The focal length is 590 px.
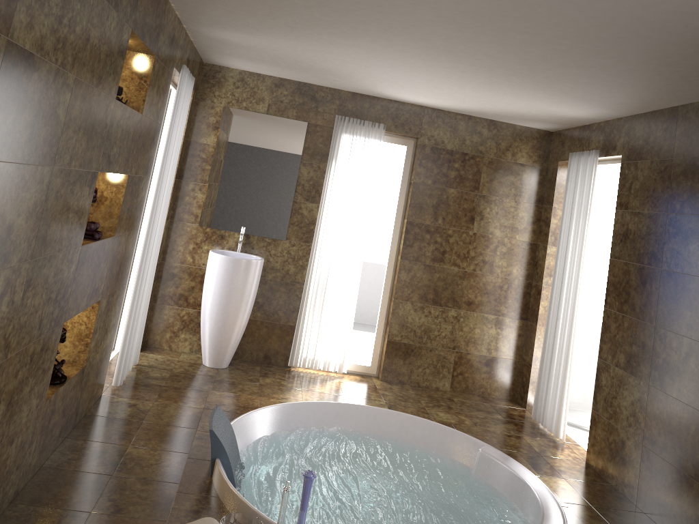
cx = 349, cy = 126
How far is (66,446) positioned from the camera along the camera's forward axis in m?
3.06

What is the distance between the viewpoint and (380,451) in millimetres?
3503

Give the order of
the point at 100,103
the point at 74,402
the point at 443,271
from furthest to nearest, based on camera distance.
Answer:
the point at 443,271 → the point at 74,402 → the point at 100,103

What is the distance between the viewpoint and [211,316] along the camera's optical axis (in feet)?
15.5

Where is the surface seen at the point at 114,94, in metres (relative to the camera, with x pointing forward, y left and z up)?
(2.84, 1.13, 0.15)

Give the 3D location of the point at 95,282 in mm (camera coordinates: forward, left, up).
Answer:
(3140, 1353, -829)

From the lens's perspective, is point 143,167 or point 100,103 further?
point 143,167

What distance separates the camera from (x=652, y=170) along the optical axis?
404 centimetres

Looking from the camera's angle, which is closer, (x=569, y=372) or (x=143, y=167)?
(x=143, y=167)

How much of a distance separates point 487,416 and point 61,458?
3.22 meters

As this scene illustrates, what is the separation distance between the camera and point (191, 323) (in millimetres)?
5064

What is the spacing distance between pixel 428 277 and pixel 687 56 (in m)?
3.12

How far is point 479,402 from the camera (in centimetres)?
511

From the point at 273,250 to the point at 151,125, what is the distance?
1940 mm

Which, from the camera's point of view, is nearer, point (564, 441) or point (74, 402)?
point (74, 402)

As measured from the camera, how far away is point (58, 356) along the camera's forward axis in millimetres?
3260

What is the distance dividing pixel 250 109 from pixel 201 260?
139 cm

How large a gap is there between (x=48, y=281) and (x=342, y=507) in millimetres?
1706

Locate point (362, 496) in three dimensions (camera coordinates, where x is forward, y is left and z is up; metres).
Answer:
(2.91, -0.06, -1.83)

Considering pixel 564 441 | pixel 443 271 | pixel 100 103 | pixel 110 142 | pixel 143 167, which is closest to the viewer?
pixel 100 103

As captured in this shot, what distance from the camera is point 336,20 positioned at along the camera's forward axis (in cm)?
337

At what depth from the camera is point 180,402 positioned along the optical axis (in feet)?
12.9

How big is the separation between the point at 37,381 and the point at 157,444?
3.34ft
